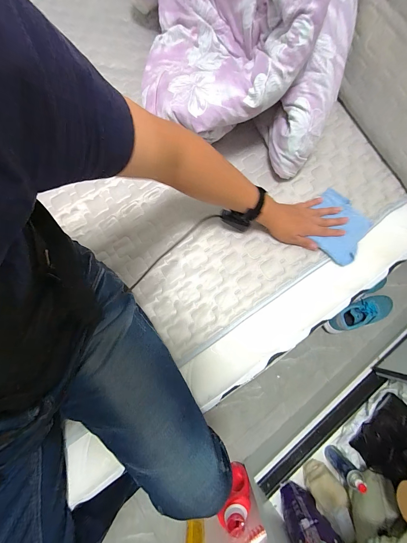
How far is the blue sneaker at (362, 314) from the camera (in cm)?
94.0
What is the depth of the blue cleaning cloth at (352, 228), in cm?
56.7
